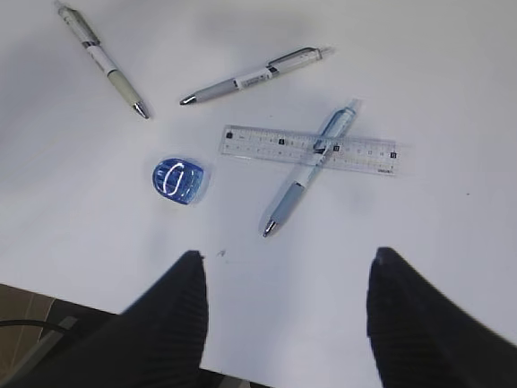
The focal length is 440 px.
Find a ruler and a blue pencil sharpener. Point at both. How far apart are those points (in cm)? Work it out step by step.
Ruler: at (310, 149), depth ≈ 39.5 cm
Blue pencil sharpener: at (181, 181), depth ≈ 38.5 cm
Offset in the image plane ≈ 11.7 cm
Depth offset = 39.5 - 38.5 = 1.0 cm
Straight-line distance = √(offset in the image plane² + depth offset²) = √(11.7² + 1.0²) = 11.7 cm
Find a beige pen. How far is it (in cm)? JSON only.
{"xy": [100, 58], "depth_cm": 41.4}
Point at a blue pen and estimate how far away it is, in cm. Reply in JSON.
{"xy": [310, 168], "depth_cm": 39.0}
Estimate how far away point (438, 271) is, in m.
0.380
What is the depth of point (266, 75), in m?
0.405
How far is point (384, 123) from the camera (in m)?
0.401
